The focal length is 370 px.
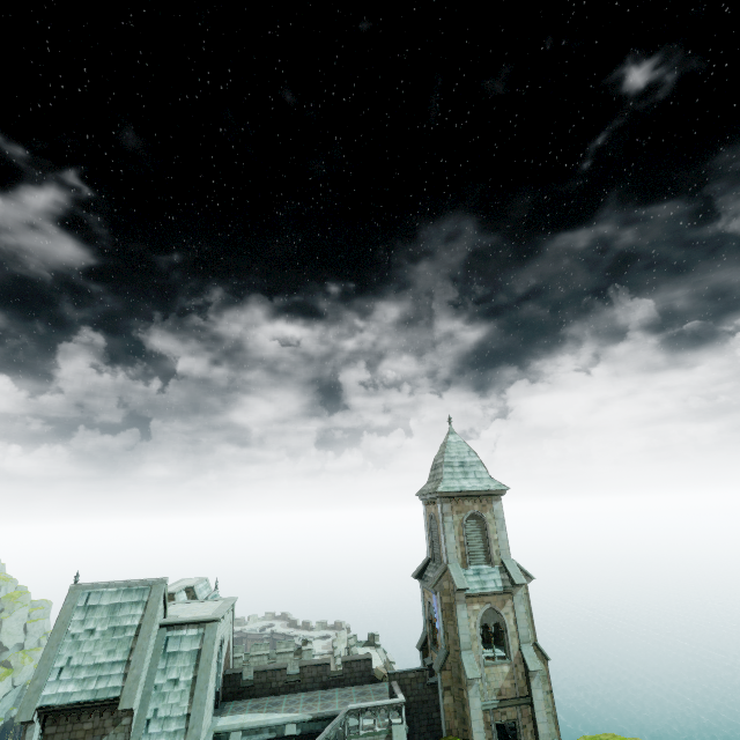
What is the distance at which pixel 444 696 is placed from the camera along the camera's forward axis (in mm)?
23469

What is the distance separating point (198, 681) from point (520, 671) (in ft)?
65.5

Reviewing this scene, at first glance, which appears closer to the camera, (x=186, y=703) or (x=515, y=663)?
(x=186, y=703)

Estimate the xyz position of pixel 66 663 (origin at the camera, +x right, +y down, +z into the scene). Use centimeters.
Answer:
(-1693, 1635, 2064)

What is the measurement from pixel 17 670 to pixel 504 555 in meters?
83.9

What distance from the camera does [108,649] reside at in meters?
21.3

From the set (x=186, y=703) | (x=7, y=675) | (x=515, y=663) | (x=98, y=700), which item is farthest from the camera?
(x=7, y=675)

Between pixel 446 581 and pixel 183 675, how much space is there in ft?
56.6

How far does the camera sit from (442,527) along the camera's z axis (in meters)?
27.4

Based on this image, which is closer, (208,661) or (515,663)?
(208,661)

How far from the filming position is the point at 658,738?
78250 millimetres

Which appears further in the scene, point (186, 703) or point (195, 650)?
point (195, 650)

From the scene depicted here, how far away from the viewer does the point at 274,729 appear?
22984mm

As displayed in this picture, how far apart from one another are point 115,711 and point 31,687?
4501mm

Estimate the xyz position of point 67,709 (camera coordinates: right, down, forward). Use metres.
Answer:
(-15.91, 17.86, 19.47)

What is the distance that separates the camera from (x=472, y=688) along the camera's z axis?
22688mm

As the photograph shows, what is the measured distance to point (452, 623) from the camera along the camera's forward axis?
24781 mm

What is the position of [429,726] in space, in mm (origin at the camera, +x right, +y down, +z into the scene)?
(3935, 23574, 24453)

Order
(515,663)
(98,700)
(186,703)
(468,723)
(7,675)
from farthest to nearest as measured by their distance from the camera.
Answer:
(7,675), (515,663), (468,723), (186,703), (98,700)

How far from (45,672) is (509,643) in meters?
27.2

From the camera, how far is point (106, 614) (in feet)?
73.5

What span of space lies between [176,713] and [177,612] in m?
6.17

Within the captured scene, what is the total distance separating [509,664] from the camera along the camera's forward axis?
78.4 ft
